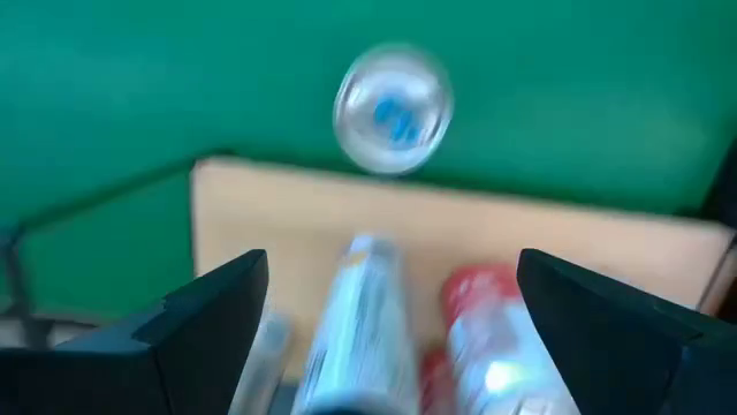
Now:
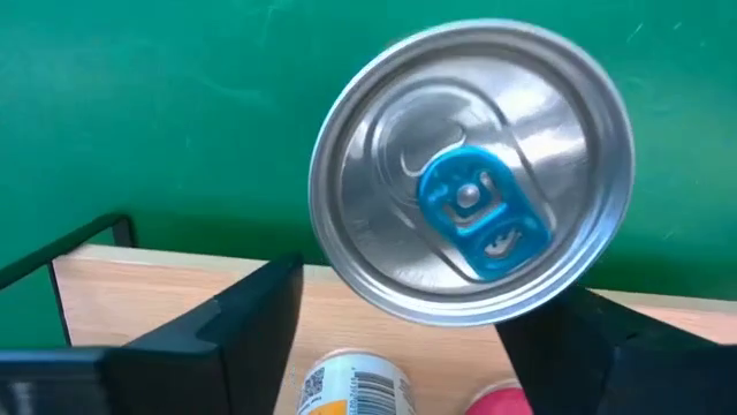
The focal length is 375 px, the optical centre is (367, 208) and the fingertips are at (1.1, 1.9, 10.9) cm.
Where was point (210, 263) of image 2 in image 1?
[289, 170]
